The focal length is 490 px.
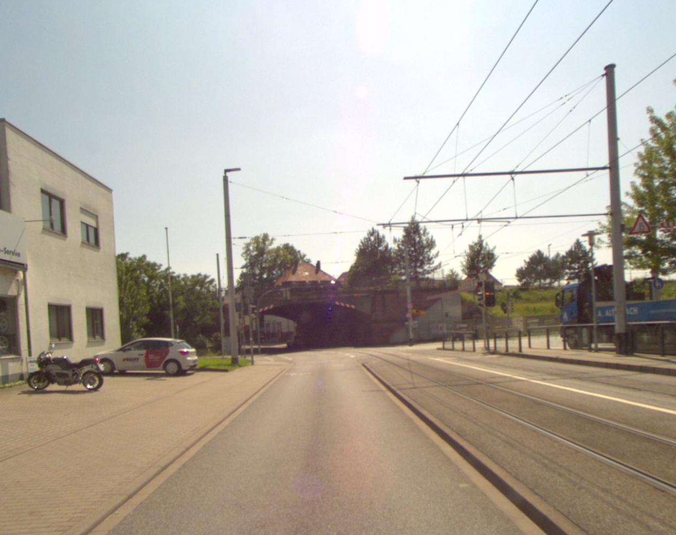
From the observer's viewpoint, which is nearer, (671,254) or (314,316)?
(671,254)

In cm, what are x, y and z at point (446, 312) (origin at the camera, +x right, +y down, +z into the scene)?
(1023, 443, 4631)

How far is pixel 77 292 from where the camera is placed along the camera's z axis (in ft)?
65.7

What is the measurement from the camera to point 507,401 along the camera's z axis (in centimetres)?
929

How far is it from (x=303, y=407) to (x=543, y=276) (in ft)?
255

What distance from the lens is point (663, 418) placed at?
269 inches

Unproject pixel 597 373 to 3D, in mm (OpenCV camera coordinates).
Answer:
(6950, 2877, 13059)

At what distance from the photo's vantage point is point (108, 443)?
745 cm

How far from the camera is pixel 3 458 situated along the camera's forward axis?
664 centimetres

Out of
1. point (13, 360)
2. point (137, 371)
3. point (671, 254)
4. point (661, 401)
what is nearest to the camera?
point (661, 401)

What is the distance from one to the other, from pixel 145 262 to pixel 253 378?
31.3 metres

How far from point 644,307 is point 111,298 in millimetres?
22279

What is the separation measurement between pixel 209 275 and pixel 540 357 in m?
35.4

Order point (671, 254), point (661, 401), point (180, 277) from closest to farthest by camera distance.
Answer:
1. point (661, 401)
2. point (671, 254)
3. point (180, 277)

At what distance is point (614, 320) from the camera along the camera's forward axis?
62.6 ft

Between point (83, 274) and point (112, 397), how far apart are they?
9.52 metres

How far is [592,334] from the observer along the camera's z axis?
1875cm

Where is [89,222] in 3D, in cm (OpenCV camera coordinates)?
(-1099, -187, 2188)

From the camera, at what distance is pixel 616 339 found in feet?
54.3

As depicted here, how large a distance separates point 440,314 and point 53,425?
46.4 meters

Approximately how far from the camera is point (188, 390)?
48.8 feet

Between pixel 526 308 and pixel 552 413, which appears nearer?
pixel 552 413

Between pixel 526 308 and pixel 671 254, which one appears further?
pixel 526 308
